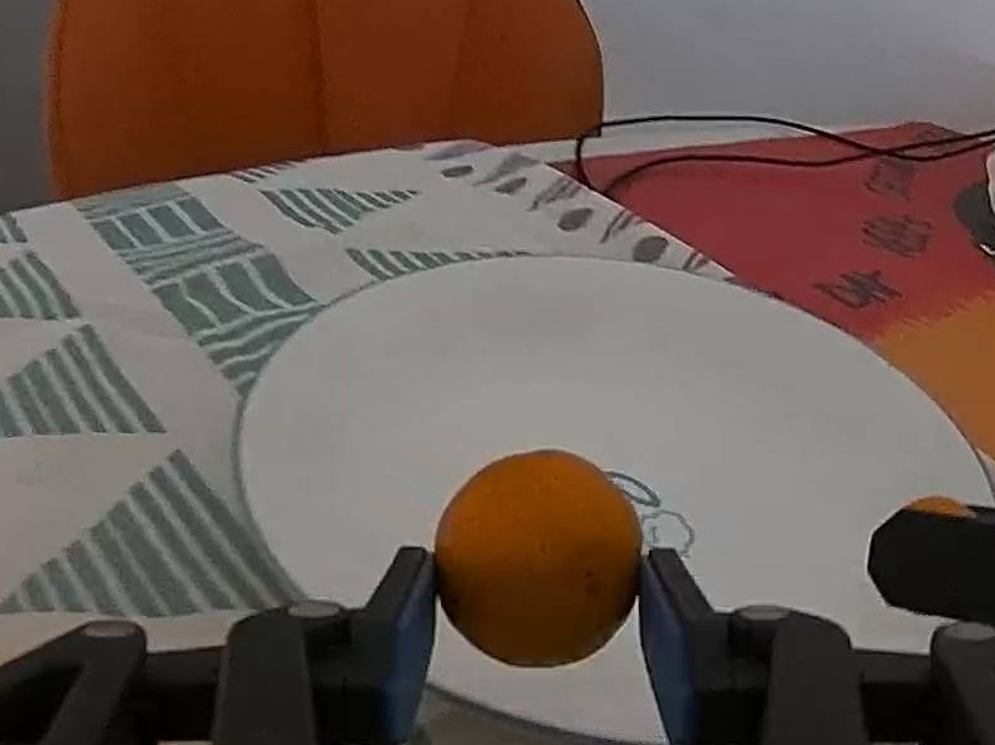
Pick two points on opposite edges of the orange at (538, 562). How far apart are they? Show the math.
Physical size ~ 3.5 cm
Opposite edges: (538, 451), (538, 665)
Size in the image = 665 - 451 = 214 px
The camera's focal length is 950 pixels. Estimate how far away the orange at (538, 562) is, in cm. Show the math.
Distance = focal length * physical size / size in the image = 950 * 3.5 / 214 = 15.5 cm
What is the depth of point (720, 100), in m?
1.023
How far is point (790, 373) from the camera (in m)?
0.304
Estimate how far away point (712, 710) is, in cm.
9.8
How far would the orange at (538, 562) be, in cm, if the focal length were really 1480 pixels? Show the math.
Distance = focal length * physical size / size in the image = 1480 * 3.5 / 214 = 24.2 cm
